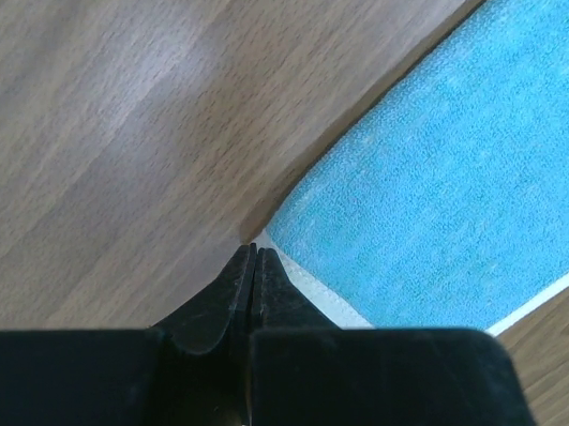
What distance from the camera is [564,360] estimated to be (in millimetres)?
216

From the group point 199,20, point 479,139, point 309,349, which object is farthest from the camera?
point 479,139

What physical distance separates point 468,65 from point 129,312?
0.545 feet

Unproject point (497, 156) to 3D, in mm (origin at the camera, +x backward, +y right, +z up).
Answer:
(-162, 82, 22)

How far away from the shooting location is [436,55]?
0.486 feet

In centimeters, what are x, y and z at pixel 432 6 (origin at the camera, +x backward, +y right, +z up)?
(-14.3, 5.1, 7.1)

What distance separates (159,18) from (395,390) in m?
0.139

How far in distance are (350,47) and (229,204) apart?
73 millimetres

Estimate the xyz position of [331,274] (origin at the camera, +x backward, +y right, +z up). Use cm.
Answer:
(-17.6, 2.0, -2.6)

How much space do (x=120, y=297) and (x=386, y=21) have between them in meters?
0.149

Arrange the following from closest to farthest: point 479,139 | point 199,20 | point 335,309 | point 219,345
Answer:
1. point 219,345
2. point 199,20
3. point 479,139
4. point 335,309

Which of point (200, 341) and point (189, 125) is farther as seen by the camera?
point (189, 125)

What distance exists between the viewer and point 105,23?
0.443 ft

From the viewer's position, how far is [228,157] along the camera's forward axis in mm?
157

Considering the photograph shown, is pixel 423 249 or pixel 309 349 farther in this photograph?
pixel 423 249

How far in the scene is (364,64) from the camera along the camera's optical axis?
0.487 feet

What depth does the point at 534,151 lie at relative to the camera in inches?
6.38

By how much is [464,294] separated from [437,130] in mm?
76

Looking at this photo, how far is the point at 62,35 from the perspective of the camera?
13.5 centimetres

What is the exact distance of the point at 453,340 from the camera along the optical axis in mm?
34

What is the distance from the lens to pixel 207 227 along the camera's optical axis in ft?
0.548

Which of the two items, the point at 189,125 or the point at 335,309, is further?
the point at 335,309

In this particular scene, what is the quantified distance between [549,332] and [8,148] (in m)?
0.251
